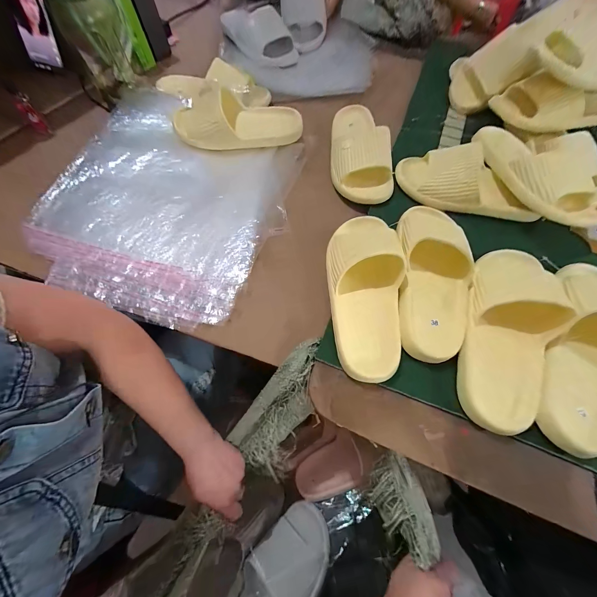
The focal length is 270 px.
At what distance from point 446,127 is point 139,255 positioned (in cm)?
62.4

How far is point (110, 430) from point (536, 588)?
74.3 cm

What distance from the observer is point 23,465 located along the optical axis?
192 mm

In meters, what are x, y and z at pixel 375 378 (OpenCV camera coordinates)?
(0.094, 0.098, 0.325)

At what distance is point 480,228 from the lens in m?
0.455

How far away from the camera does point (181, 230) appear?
44.0 centimetres

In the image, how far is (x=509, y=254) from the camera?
1.314 ft

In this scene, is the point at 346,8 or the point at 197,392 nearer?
the point at 197,392

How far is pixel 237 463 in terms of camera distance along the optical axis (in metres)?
0.397

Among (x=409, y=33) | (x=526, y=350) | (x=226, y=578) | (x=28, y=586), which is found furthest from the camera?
(x=409, y=33)

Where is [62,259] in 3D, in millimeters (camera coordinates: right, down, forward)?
(-376, -62, 423)

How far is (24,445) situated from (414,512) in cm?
44.9

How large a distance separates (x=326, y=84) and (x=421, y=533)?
3.183ft

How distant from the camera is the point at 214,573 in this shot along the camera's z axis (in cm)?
54.5

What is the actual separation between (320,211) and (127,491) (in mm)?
516

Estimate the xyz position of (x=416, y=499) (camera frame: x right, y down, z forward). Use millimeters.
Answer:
(164, 281, 371)

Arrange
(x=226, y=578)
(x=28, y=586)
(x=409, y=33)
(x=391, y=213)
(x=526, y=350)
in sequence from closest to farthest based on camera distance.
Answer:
(x=28, y=586) < (x=526, y=350) < (x=391, y=213) < (x=226, y=578) < (x=409, y=33)

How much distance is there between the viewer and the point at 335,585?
50.1cm

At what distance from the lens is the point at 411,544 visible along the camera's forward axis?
0.389 metres

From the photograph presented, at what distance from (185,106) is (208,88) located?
65mm

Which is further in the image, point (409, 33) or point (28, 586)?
point (409, 33)

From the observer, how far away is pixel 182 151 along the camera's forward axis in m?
0.513

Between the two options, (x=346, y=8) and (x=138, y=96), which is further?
(x=346, y=8)
